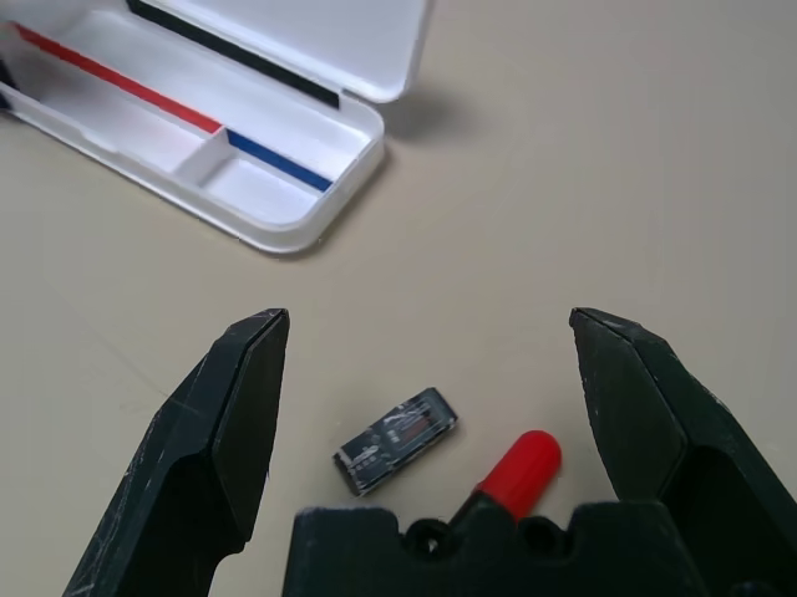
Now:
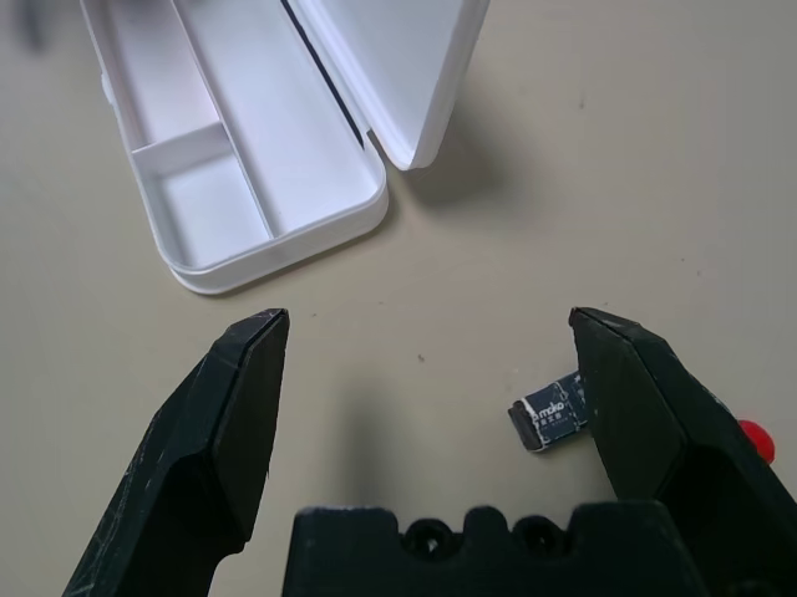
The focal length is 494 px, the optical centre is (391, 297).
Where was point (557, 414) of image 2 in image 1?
[374, 457]
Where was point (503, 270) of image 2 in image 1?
[321, 329]
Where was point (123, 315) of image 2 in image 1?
out of view
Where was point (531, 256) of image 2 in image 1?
[346, 313]
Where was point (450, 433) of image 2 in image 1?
[280, 495]
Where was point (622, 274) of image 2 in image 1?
[427, 318]
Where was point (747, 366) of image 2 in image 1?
[538, 383]
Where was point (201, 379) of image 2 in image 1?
on the gripper
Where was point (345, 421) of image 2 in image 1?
hidden
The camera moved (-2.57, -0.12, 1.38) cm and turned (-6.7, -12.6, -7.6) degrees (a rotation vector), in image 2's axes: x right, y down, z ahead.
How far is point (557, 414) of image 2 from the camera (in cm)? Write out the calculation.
In image 1: (374, 457)
Lens distortion: small
Corrected for the turn = (374, 457) rotated by (6.7, 12.6, 7.6) degrees = (465, 400)
Disparity in x = 465 − 557 = -92 px
Pixels from centre = 465 − 391 = 74 px
Depth = (focal length × move right − pixels from centre × move ahead) / disparity = (494 × (-2.57) − 74 × 1.38) / (-92) = (-1269.58 − 102.12) / (-92) = -1371.7 / (-92) = 14.9 cm
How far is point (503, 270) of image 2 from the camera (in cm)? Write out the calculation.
In image 1: (321, 329)
Lens distortion: small
Corrected for the turn = (321, 329) rotated by (6.7, 12.6, 7.6) degrees = (430, 269)
Disparity in x = 430 − 503 = -73 px
Pixels from centre = 430 − 391 = 39 px
Depth = (focal length × move right − pixels from centre × move ahead) / disparity = (494 × (-2.57) − 39 × 1.38) / (-73) = (-1269.58 − 53.82) / (-73) = -1323.4 / (-73) = 18.1 cm
